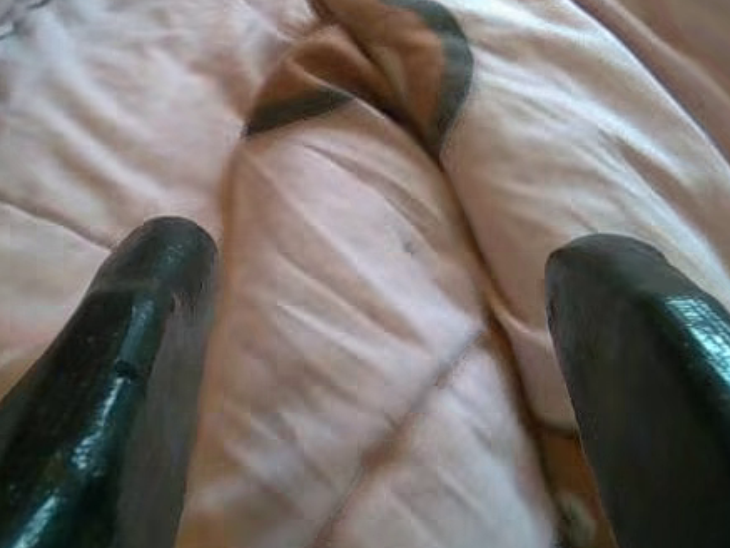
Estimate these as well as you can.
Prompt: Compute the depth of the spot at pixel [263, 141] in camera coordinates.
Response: 24 cm

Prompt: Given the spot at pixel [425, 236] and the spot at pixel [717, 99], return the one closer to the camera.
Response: the spot at pixel [425, 236]

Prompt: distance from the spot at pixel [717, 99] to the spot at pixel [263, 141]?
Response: 18 cm

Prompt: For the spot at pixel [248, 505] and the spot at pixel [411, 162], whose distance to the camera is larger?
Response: the spot at pixel [411, 162]

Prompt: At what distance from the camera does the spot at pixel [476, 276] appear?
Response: 21 cm

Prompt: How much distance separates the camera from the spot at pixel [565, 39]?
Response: 24 cm

